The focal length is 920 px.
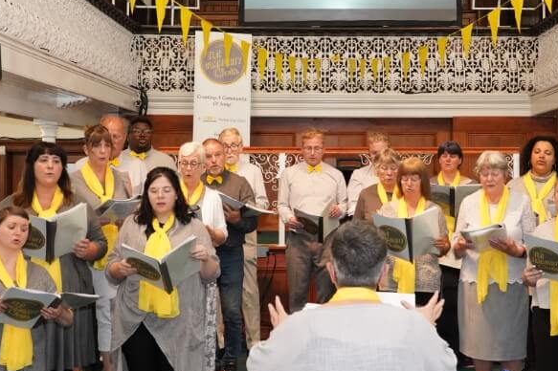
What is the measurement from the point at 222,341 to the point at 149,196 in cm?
192

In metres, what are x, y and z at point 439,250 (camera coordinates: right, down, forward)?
(0.93, 0.38, 5.32)

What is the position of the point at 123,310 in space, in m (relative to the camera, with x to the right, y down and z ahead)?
(-0.77, 0.62, 4.68)

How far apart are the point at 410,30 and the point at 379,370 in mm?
9115

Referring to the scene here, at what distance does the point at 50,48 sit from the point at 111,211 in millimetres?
2387

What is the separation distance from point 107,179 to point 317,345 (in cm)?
349

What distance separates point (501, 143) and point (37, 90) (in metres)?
5.69

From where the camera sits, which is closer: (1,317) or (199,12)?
(1,317)

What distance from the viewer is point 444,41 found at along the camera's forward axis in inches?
396

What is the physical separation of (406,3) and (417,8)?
0.50 ft

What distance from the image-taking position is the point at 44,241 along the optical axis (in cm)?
449

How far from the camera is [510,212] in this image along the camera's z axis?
5029 mm

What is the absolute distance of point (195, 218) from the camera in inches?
192

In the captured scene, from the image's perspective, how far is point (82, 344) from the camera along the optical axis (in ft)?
15.9

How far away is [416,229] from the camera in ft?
16.6

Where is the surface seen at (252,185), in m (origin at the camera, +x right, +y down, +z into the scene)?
(-0.19, -0.01, 6.75)

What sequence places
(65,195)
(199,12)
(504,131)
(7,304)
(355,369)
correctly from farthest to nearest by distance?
1. (199,12)
2. (504,131)
3. (65,195)
4. (7,304)
5. (355,369)

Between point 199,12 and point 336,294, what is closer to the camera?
point 336,294

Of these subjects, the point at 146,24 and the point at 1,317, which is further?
the point at 146,24

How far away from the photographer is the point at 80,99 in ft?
28.5

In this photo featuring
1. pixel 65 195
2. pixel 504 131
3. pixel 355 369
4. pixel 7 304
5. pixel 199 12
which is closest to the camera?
pixel 355 369

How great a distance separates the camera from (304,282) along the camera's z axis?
6343 mm

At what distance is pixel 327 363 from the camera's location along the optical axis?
229cm
